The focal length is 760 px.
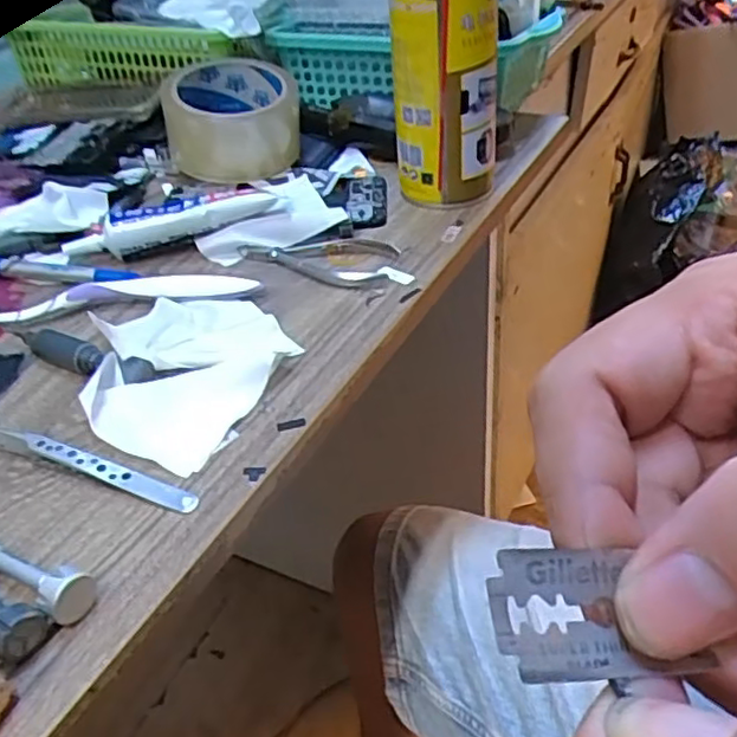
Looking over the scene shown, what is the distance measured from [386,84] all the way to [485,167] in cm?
17.3

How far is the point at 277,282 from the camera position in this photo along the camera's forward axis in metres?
0.448

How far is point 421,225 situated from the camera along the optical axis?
0.494m

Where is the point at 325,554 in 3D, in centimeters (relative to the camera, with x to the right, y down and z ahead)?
(-6.4, 27.9, 113.9)

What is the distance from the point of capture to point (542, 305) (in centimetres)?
147.7

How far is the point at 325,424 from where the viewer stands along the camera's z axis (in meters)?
0.356

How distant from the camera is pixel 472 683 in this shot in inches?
18.12

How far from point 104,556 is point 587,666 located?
0.218 meters

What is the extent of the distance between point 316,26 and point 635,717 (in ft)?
2.061

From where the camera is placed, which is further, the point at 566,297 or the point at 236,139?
the point at 566,297

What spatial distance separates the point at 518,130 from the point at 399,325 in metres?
0.261

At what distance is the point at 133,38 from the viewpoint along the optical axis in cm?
69.2

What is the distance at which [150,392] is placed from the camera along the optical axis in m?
0.364

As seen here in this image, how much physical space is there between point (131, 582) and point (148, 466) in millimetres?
61

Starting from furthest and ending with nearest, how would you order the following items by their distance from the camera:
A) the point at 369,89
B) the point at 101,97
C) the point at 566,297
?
the point at 566,297 → the point at 101,97 → the point at 369,89

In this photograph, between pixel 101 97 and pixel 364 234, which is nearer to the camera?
pixel 364 234

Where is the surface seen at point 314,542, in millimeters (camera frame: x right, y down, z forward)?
(-81, 258, 1125)

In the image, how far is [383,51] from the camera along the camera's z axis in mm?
611

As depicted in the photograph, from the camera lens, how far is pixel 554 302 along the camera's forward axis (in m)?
1.487

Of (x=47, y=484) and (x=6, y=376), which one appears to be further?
(x=6, y=376)

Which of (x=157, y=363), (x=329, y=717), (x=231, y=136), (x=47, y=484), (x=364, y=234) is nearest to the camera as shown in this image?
(x=47, y=484)

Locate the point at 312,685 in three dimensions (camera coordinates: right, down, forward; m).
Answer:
(-0.080, 0.456, 1.090)

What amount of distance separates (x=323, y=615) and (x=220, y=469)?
87.8cm
